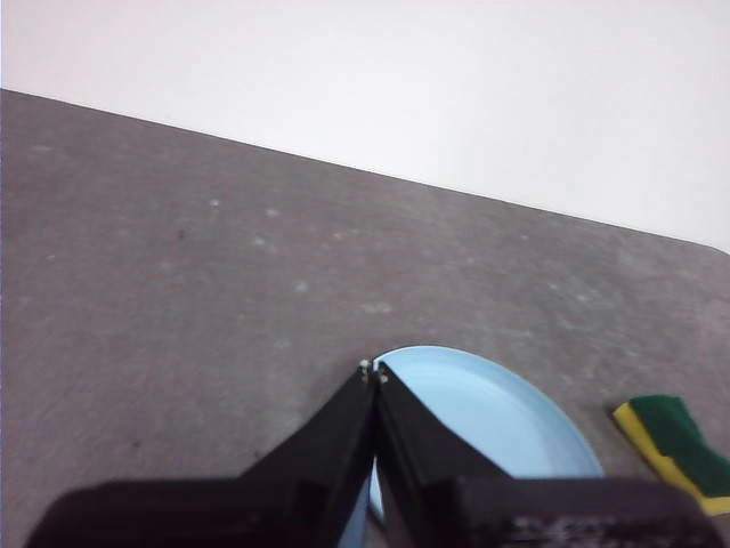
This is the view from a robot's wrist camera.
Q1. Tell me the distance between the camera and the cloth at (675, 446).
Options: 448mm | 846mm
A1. 448mm

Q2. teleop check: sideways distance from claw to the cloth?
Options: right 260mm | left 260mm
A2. right 260mm

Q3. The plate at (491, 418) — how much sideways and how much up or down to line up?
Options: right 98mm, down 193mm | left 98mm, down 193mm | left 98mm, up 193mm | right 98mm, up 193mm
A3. right 98mm, down 193mm

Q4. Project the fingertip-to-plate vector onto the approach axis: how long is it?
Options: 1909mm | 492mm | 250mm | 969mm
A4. 250mm

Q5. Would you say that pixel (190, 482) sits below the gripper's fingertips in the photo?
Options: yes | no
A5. yes

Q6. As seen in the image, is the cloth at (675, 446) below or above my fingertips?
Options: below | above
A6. below

